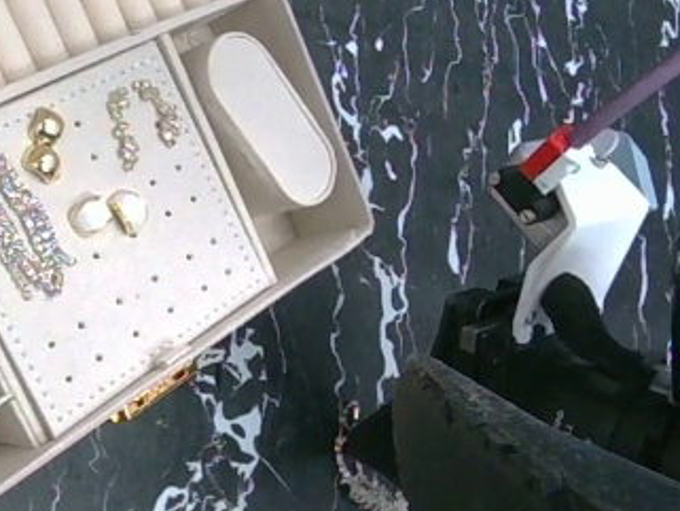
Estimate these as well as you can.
So how far away from us is point (9, 109) in this picture in inches? No need to be exact. Digits only. Answer: 11
Please report the distance between the lens and point (215, 471). Use inches. No need to be exact. Digits only. Answer: 16
What distance is point (558, 225) from the camera at in inches? No need to be exact. Digits only. Answer: 14
